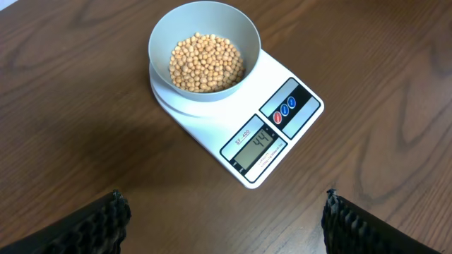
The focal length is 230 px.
Can you confirm the jaws are lined up with the scale located at (x=248, y=126) to within 36 millimeters? Answer: No
Say the move that gets the fingers lined up with the bowl located at (x=206, y=17). (in millimetres) Answer: Left by 26 millimeters / up by 70 millimeters
Is the blue button located at (x=291, y=99) within a radius of 300 millimeters around the gripper fingertips? Answer: Yes
how much further does the gripper need to advance to be level with the bowl located at (x=206, y=17)
(in millimetres) Answer: 238 millimeters
